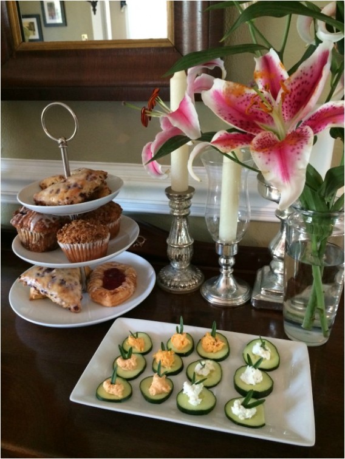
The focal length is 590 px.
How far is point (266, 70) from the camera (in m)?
0.744
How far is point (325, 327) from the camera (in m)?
0.922
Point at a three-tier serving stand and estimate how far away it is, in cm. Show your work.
Location: (62, 260)
Endpoints: (64, 104), (79, 324)
Span in pixels = √((79 - 64)² + (324 - 104)²) = 221 px
Real span ≈ 38.2 cm
Depth = focal length · real span / span in pixels = 590 · 38.2 / 221 = 102.0 cm
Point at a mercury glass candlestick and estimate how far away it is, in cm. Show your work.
Location: (233, 230)
Endpoints: (217, 152), (227, 305)
Span in pixels = √((227 - 217)² + (305 - 152)²) = 153 px
Real span ≈ 26.6 cm
Depth = focal length · real span / span in pixels = 590 · 26.6 / 153 = 102.6 cm
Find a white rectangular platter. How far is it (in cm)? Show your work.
Location: (277, 403)
Endpoints: (90, 363), (312, 403)
Span in pixels = √((312 - 90)² + (403 - 363)²) = 226 px
Real span ≈ 32.6 cm
Depth = focal length · real span / span in pixels = 590 · 32.6 / 226 = 85.1 cm
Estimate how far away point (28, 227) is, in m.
1.031
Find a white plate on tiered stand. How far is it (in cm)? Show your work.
Location: (88, 306)
Endpoints: (19, 315), (155, 281)
Span in pixels = √((155 - 19)² + (315 - 281)²) = 140 px
Real span ≈ 24.0 cm
Depth = focal length · real span / span in pixels = 590 · 24.0 / 140 = 101.1 cm
